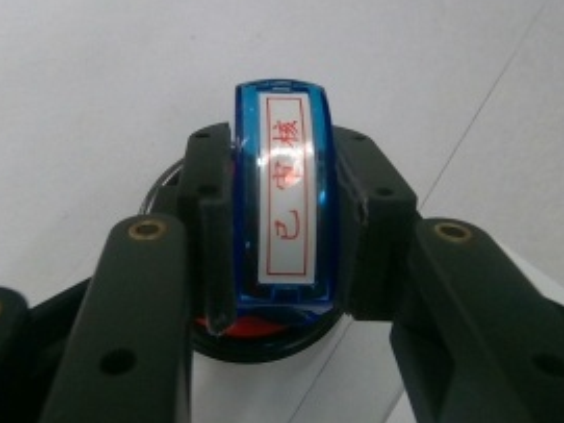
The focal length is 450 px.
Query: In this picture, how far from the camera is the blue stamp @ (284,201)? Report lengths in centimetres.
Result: 10 centimetres
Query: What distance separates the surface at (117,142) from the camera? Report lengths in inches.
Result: 6 inches
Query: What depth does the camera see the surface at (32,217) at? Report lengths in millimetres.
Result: 141 millimetres
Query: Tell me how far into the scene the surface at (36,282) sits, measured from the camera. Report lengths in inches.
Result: 5 inches
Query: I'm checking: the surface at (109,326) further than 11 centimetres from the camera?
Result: Nope
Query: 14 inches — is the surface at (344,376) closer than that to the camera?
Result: Yep
